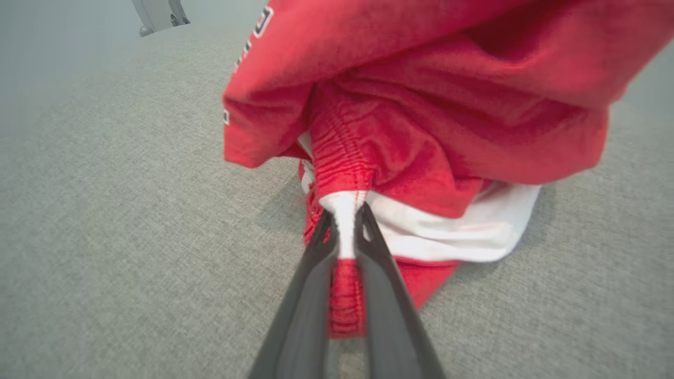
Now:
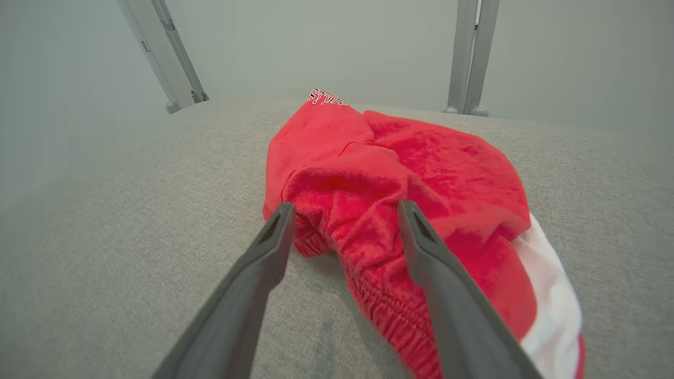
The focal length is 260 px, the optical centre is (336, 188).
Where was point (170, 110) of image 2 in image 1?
[142, 35]
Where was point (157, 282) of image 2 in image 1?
[74, 321]
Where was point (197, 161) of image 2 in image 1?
[158, 109]
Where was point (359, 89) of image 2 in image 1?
hidden
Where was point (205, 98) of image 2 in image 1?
[186, 22]
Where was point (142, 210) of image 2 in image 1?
[69, 182]
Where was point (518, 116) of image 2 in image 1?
hidden
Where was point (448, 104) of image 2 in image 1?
hidden
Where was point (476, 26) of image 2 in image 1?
out of view
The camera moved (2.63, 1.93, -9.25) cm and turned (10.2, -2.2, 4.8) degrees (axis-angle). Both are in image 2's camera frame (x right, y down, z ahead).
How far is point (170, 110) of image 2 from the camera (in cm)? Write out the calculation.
Same point in image 1: (142, 35)
Lens distortion: too large to triangulate
Estimated depth ≈ 101.6 cm
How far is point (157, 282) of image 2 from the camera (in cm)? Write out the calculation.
Same point in image 1: (74, 321)
Lens distortion: too large to triangulate
Estimated depth ≈ 19.9 cm
